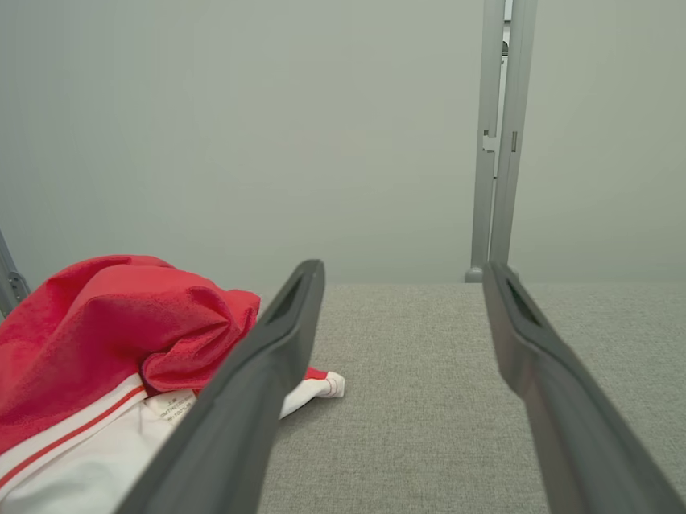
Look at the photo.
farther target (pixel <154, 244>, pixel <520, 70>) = pixel <154, 244>
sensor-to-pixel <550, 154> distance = 25.0 inches
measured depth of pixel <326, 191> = 28.9 inches
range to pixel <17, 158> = 31.7 inches
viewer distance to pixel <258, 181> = 29.4 inches
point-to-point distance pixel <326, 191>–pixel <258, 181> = 5.0 inches
